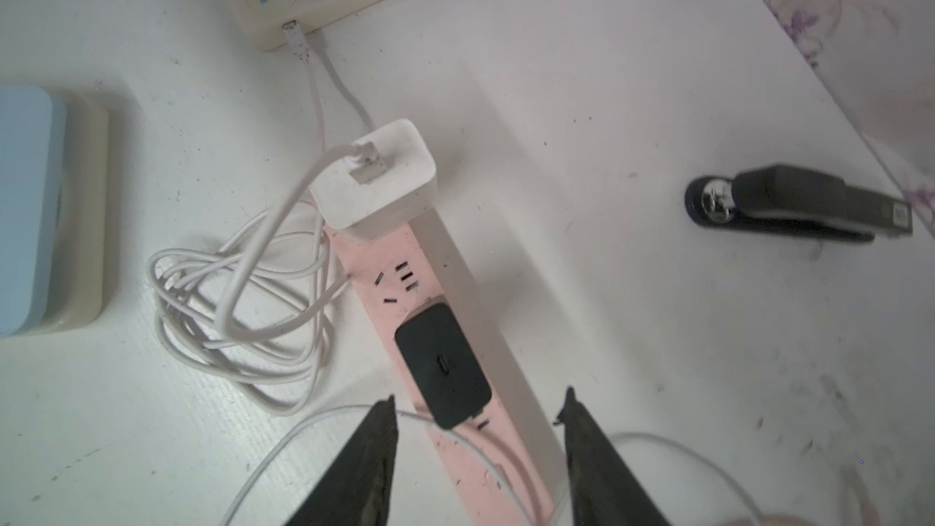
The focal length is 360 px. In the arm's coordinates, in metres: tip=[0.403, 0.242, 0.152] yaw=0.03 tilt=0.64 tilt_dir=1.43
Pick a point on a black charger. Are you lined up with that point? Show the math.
Black charger: at (440, 361)
Spot straight below the gripper: (458, 367)
Error right in the picture ≈ -0.008 m
Error up in the picture ≈ 0.003 m
Picture right, in the arm's axes = (cos(yaw), sin(yaw)) = (cos(0.03), sin(0.03)) = (1.000, 0.030)
Picture up, in the arm's axes = (-sin(yaw), cos(yaw)) = (-0.030, 1.000)
Move = error right * picture right + error up * picture up = -0.008 * (1.000, 0.030) + 0.003 * (-0.030, 1.000) = (-0.008, 0.003) m
Goal = tip + move = (0.403, 0.242) + (-0.008, 0.003) = (0.395, 0.245) m
Length of the move = sqrt((-0.008)^2 + 0.003^2) = 0.009 m
Lined up (within 0.02 m)? 0.009 < 0.02, so yes
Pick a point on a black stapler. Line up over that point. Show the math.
Black stapler: at (800, 206)
Spot straight below the gripper: (458, 367)
Error right in the picture ≈ 0.204 m
Error up in the picture ≈ 0.078 m
Picture right, in the arm's axes = (cos(yaw), sin(yaw)) = (cos(0.03), sin(0.03)) = (1.000, 0.030)
Picture up, in the arm's axes = (-sin(yaw), cos(yaw)) = (-0.030, 1.000)
Move = error right * picture right + error up * picture up = 0.204 * (1.000, 0.030) + 0.078 * (-0.030, 1.000) = (0.202, 0.084) m
Goal = tip + move = (0.403, 0.242) + (0.202, 0.084) = (0.605, 0.326) m
Length of the move = sqrt(0.202^2 + 0.084^2) = 0.219 m
Lined up already (within 0.02 m)? 0.219 >= 0.02, so no
